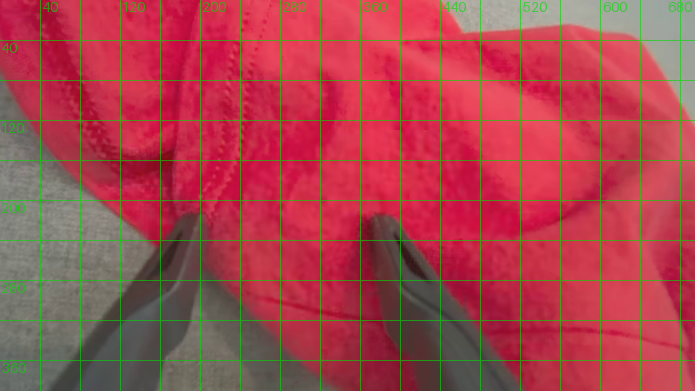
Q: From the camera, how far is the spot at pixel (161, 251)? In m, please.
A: 0.084
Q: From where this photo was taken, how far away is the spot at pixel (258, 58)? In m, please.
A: 0.102
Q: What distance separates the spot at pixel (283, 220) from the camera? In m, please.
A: 0.108
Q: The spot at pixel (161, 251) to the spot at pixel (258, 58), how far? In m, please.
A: 0.053
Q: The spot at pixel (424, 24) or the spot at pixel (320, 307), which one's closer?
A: spot at pixel (320, 307)
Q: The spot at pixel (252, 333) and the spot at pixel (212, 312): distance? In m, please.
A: 0.013
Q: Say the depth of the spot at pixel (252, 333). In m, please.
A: 0.114
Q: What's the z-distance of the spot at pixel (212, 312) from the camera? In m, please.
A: 0.109
